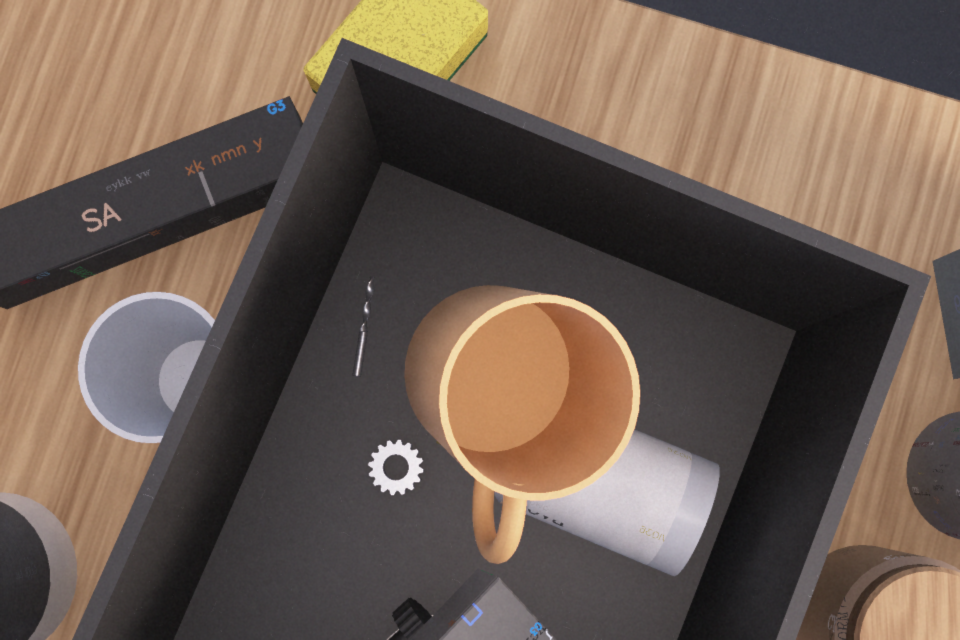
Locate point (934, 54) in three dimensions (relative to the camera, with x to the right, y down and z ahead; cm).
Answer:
(40.8, -23.8, 104.3)

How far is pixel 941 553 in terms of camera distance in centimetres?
62.4

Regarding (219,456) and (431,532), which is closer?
(219,456)

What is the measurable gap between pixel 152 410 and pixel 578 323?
0.236 metres

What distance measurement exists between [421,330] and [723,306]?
0.621 feet

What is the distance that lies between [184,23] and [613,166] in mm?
306

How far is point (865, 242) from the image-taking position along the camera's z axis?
0.645m

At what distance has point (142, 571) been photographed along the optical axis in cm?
48.7

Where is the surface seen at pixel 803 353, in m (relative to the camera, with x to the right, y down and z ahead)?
(0.167, 0.017, 0.598)

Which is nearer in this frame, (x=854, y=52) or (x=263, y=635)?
(x=263, y=635)

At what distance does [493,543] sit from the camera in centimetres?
49.0

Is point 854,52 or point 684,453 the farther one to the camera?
point 854,52

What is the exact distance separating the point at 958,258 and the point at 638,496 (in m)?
0.215

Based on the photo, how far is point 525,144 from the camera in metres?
0.498

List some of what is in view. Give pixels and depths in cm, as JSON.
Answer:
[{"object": "cup", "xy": [141, 362], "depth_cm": 60.4}, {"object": "gear", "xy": [382, 460], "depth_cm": 61.2}]

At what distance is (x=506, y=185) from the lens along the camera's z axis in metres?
0.582

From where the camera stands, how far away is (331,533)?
0.621 meters

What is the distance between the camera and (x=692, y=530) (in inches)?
22.13
